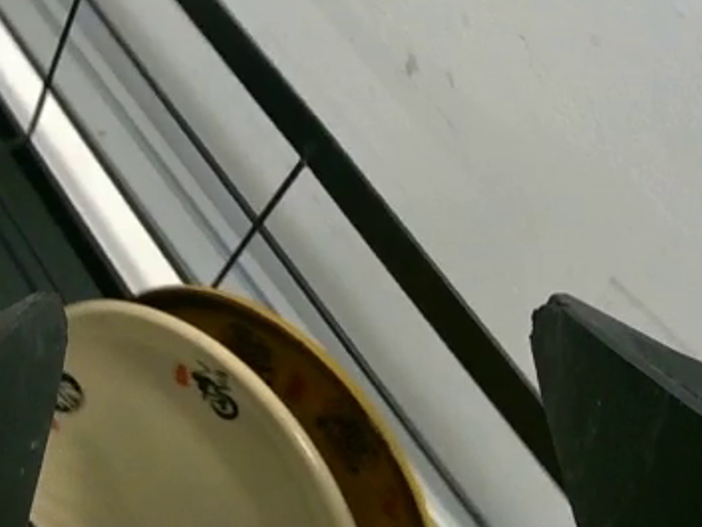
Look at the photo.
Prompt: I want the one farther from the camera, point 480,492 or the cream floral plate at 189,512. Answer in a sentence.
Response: Looking at point 480,492 and the cream floral plate at 189,512, the one further back is point 480,492.

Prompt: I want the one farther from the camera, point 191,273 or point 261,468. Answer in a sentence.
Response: Looking at point 191,273 and point 261,468, the one further back is point 191,273.

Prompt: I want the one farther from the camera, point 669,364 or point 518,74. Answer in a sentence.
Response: Looking at point 669,364 and point 518,74, the one further back is point 518,74.

